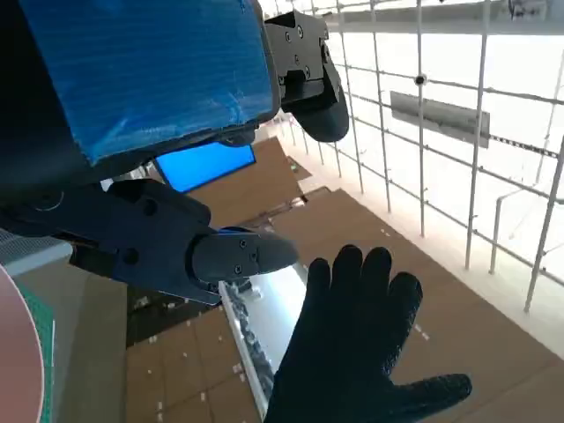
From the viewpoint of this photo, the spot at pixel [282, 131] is 20.4 feet away.
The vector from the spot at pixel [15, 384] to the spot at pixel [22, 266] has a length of 4.5 feet.
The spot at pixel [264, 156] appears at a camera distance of 14.0 feet.
